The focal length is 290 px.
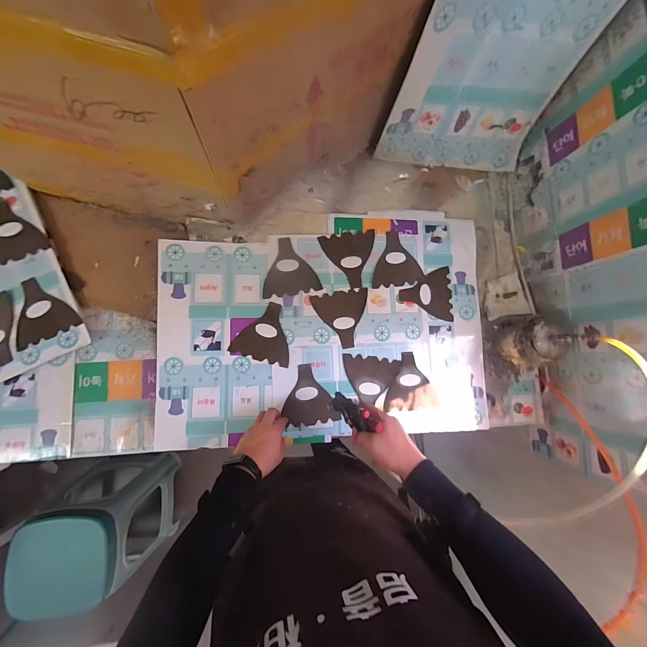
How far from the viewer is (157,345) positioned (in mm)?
636

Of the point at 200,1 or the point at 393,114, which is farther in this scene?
the point at 393,114

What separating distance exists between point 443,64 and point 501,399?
71.5cm

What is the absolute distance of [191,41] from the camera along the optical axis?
0.961 feet

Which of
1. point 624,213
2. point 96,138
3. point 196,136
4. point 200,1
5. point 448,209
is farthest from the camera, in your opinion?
point 448,209

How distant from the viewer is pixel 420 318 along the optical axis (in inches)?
27.51

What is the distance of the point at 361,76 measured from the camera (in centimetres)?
51.1

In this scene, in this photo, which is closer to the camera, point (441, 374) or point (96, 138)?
point (96, 138)

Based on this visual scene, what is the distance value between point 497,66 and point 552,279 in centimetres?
45.7

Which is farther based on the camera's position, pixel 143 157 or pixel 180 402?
pixel 180 402

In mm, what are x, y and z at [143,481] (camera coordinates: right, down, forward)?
(-656, 574, 1052)

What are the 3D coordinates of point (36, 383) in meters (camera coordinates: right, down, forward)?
(-0.606, 0.127, 0.612)

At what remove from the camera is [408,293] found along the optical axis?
2.303 ft

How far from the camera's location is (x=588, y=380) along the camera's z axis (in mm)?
600

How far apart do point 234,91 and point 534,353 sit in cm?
69.8

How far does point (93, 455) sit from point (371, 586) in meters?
0.628

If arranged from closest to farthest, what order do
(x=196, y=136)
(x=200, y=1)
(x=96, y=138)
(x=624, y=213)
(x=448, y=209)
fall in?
(x=200, y=1)
(x=196, y=136)
(x=96, y=138)
(x=624, y=213)
(x=448, y=209)

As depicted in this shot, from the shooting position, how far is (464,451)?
46.61 inches

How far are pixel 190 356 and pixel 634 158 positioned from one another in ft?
3.034

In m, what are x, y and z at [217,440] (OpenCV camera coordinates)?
(-0.229, 0.254, 0.627)

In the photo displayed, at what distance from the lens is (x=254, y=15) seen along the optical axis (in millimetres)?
319

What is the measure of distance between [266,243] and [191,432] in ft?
1.476

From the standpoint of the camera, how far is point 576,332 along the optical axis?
0.622 m
